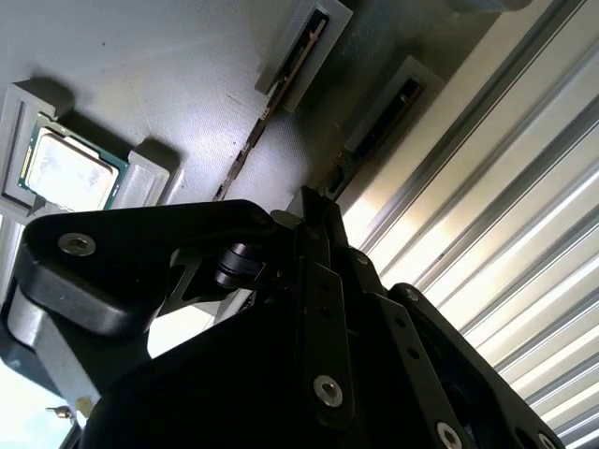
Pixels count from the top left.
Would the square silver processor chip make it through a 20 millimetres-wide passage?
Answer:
No
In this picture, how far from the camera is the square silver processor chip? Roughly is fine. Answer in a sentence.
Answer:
The square silver processor chip sits about 148 millimetres away.
